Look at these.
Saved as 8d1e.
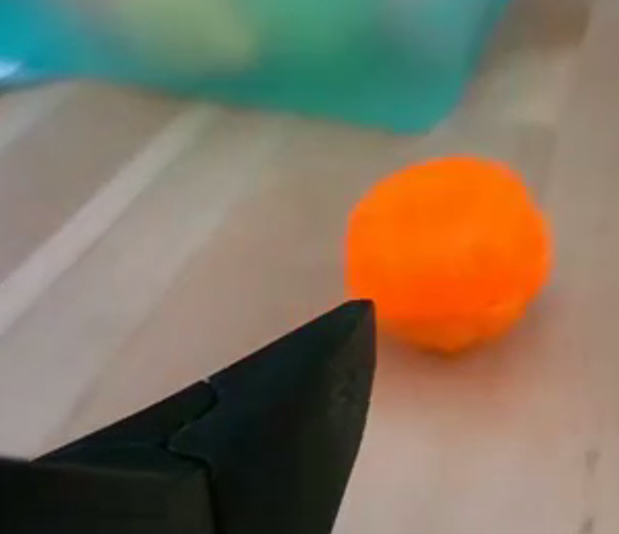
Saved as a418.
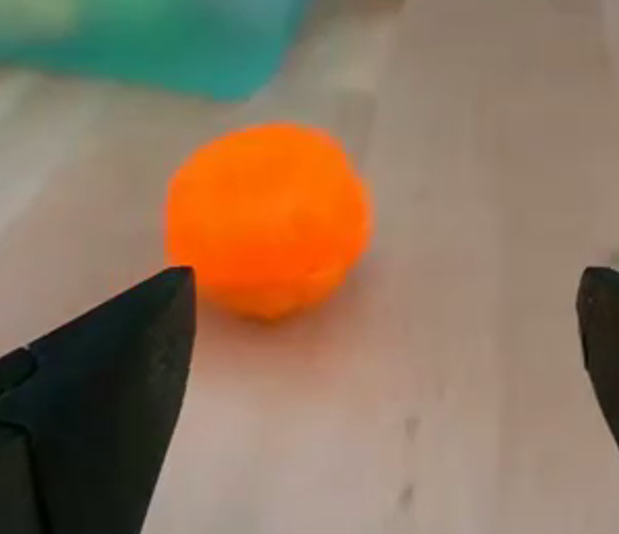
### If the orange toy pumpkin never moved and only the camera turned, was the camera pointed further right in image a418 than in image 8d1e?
Yes.

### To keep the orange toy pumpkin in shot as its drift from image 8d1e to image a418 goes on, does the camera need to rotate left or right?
Left.

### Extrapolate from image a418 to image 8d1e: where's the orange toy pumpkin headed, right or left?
Right.

